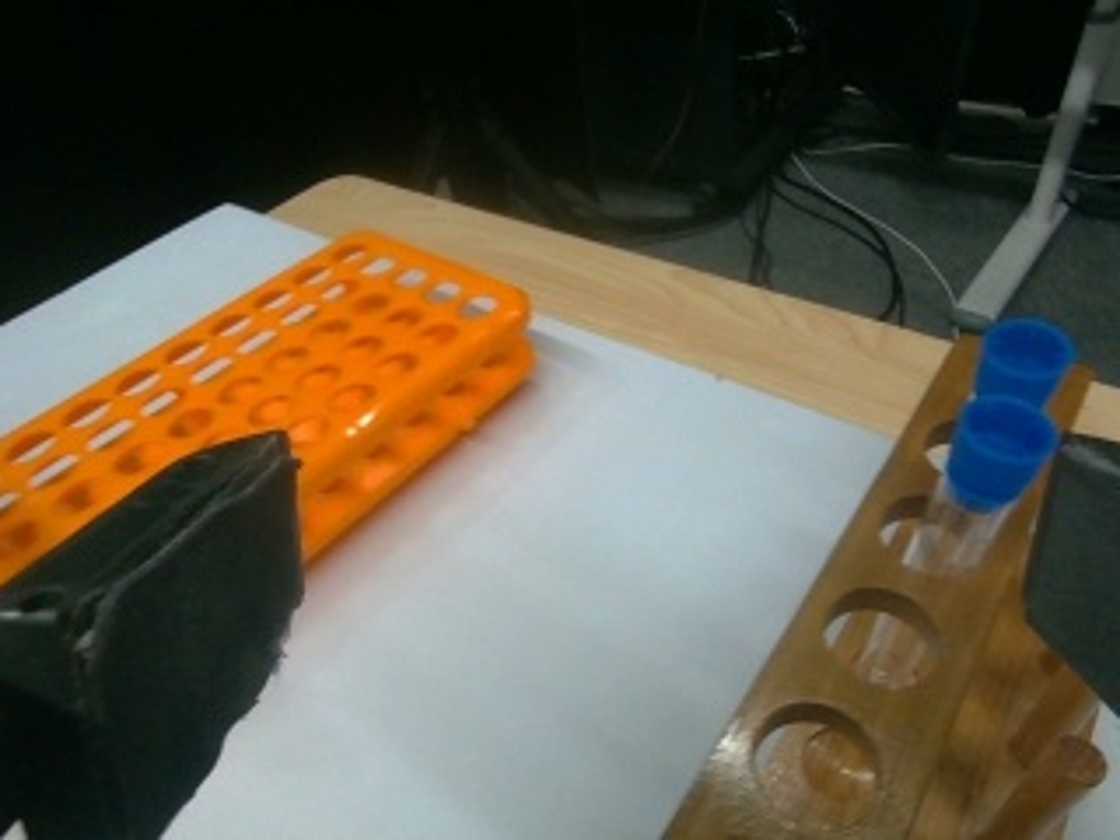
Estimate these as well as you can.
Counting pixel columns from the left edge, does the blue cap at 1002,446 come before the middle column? No.
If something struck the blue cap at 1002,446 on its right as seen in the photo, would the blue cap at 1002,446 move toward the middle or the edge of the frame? The middle.
